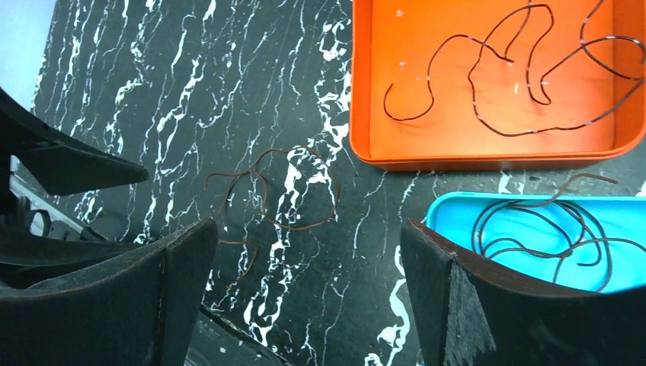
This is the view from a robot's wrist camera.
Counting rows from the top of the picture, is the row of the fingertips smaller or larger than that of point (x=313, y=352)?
The row number is smaller for the fingertips.

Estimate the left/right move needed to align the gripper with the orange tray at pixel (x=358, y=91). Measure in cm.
Something like 4 cm to the right.

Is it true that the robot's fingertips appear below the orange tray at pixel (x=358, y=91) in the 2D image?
Yes.

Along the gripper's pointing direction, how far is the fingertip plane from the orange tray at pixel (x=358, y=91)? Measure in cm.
16 cm from the fingertips.

